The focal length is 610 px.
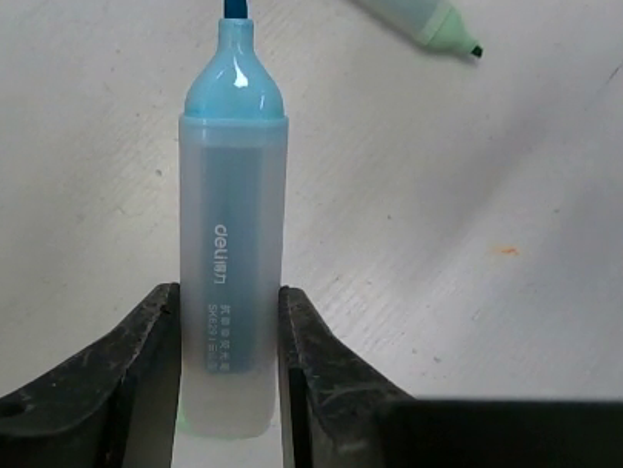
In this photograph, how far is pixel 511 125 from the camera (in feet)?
1.009

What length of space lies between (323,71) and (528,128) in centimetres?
10.6

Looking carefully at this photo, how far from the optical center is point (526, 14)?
1.020 feet

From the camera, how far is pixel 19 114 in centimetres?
25.9

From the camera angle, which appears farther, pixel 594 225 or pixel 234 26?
pixel 594 225

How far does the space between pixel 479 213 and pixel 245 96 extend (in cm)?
20.5

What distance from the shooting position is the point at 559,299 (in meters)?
0.310

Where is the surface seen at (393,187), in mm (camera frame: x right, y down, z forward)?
(38, -22, 294)

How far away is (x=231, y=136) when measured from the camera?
4.81 inches

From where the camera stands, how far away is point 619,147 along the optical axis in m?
0.319

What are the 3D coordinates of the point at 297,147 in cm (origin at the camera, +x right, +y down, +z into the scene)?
(-0.7, -4.1, 28.5)

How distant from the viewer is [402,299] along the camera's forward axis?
0.964 ft

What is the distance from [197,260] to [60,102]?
171 mm

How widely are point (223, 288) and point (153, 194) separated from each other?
15.1cm

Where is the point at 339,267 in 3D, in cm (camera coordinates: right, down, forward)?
(1.2, 1.6, 28.8)

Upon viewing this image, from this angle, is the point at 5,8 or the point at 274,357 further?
the point at 5,8

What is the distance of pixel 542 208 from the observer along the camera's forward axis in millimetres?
310

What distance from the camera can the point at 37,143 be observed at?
261mm

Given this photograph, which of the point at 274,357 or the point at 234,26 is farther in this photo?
the point at 274,357

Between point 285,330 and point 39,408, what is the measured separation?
55 mm

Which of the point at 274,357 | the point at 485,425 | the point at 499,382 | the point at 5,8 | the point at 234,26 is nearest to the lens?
the point at 485,425

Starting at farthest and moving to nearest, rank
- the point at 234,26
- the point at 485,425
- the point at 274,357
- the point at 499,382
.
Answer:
the point at 499,382
the point at 274,357
the point at 234,26
the point at 485,425
